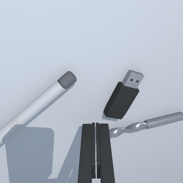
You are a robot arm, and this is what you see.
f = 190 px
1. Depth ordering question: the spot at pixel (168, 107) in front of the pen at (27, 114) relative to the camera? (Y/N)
N
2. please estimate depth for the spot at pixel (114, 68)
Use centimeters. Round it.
about 14cm
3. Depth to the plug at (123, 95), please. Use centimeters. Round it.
about 15cm
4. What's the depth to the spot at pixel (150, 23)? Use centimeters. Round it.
about 13cm
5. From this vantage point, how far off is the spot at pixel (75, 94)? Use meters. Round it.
about 0.14m
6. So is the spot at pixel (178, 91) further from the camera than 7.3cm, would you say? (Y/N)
Y
